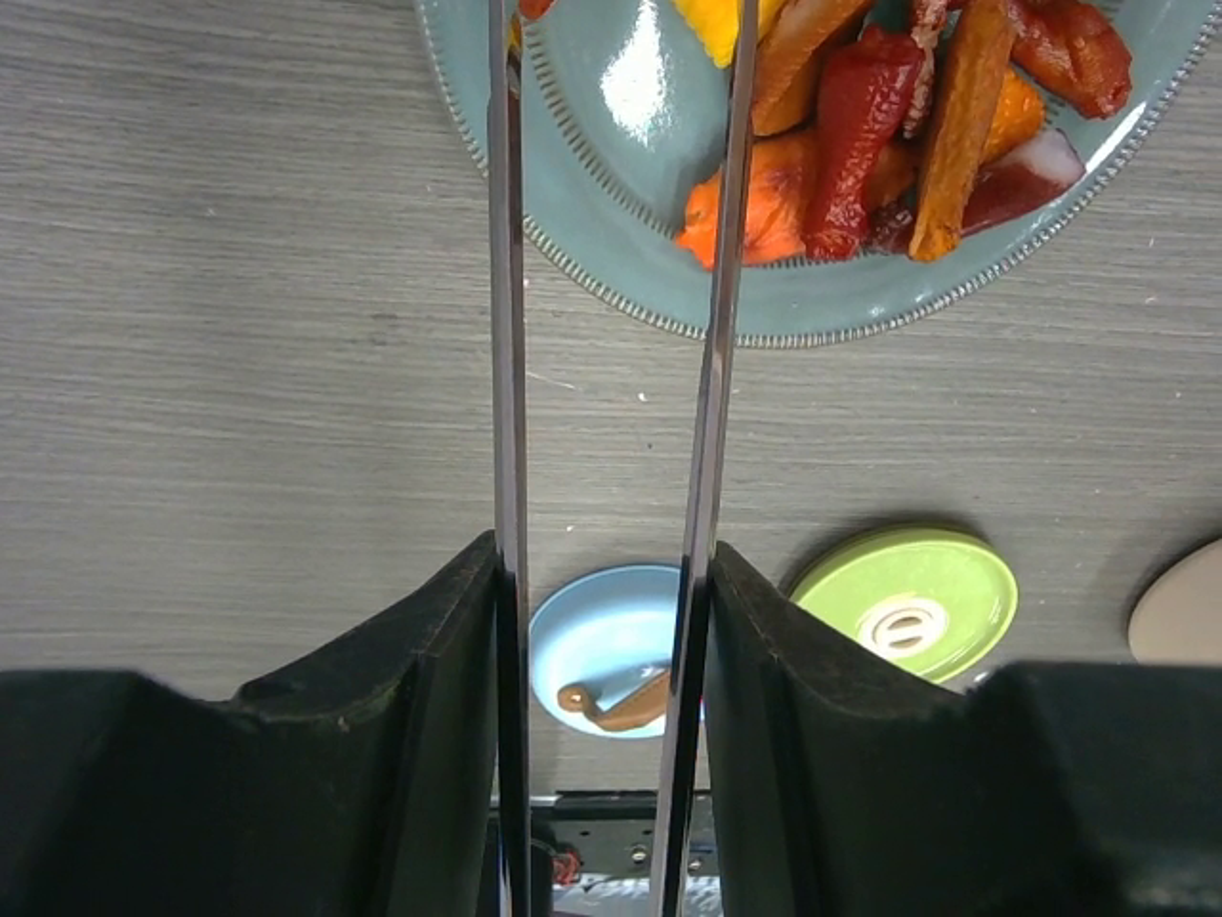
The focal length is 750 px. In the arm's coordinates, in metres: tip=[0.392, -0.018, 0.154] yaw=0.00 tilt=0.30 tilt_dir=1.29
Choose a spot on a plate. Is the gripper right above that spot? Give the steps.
Plate: at (631, 230)
Where the gripper would land: (572, 290)
Gap right in the image ≈ 0.018 m
Gap up in the image ≈ 0.027 m
Image right, in the arm's axes = (cos(yaw), sin(yaw)) = (cos(0.00), sin(0.00)) = (1.000, 0.000)
Image up, in the arm's axes = (-sin(yaw), cos(yaw)) = (0.000, 1.000)
Move = gap right × image right + gap up × image up = 0.018 × (1.000, 0.000) + 0.027 × (0.000, 1.000) = (0.018, 0.027) m
Goal = tip + move = (0.392, -0.018) + (0.018, 0.027) = (0.410, 0.009) m
Distance to move = √(0.018² + 0.027²) = 0.032 m
Lined up (within 0.02 m)? 0.032 ≥ 0.02, so no
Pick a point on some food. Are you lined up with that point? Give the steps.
Food: at (858, 134)
Where the gripper would land: (572, 290)
Gap right in the image ≈ 0.071 m
Gap up in the image ≈ 0.062 m
Image right, in the arm's axes = (cos(yaw), sin(yaw)) = (cos(0.00), sin(0.00)) = (1.000, 0.000)
Image up, in the arm's axes = (-sin(yaw), cos(yaw)) = (0.000, 1.000)
Move = gap right × image right + gap up × image up = 0.071 × (1.000, 0.000) + 0.062 × (0.000, 1.000) = (0.071, 0.062) m
Goal = tip + move = (0.392, -0.018) + (0.071, 0.062) = (0.463, 0.044) m
Distance to move = √(0.071² + 0.062²) = 0.094 m
Lined up (within 0.02 m)? 0.094 ≥ 0.02, so no
